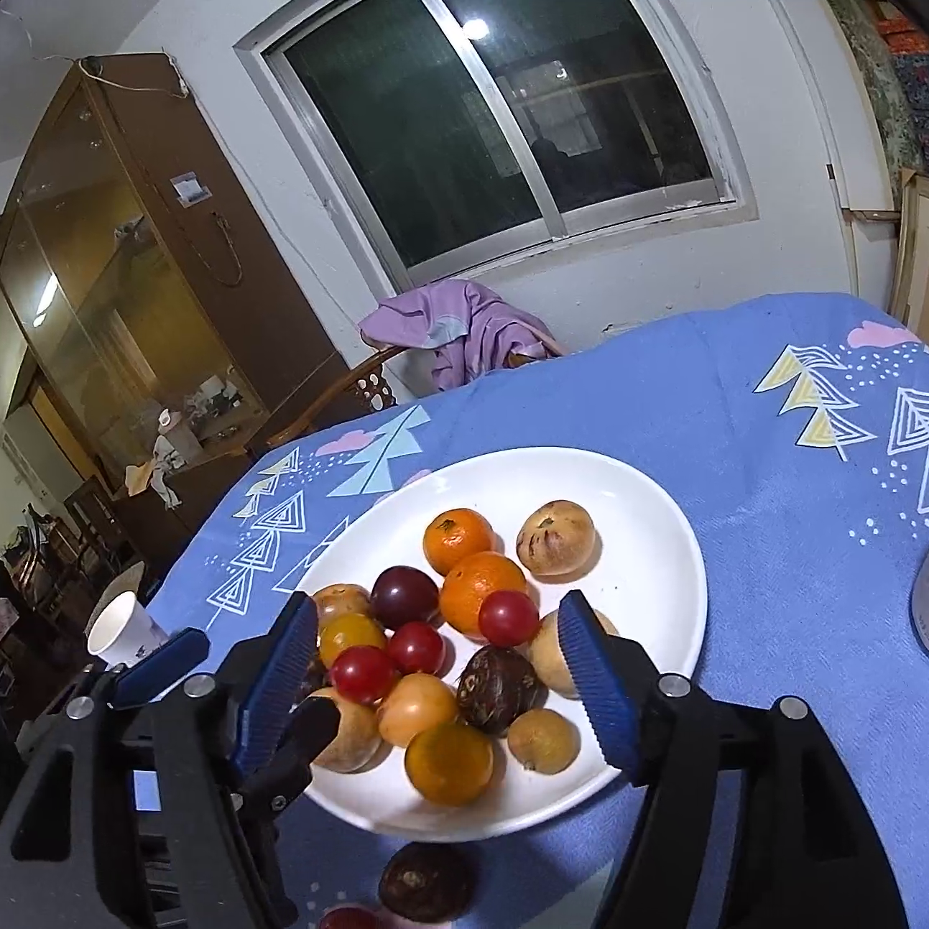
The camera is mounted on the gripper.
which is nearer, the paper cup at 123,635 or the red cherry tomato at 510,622 red cherry tomato
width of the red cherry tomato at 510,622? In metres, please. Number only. 0.027
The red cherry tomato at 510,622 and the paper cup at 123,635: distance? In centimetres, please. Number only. 31.7
